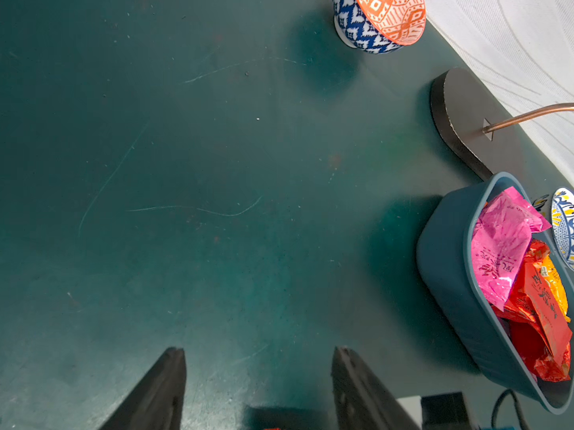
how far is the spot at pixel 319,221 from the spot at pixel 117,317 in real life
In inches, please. ~7.3 in
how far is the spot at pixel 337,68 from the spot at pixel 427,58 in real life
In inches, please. ~7.0 in
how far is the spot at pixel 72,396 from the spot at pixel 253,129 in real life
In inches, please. ~8.9 in
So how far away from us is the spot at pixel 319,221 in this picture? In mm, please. The spot at pixel 319,221 sits about 268 mm away.
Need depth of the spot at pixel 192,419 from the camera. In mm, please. Close to 186 mm.
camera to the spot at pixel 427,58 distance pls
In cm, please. 40.4 cm or so.
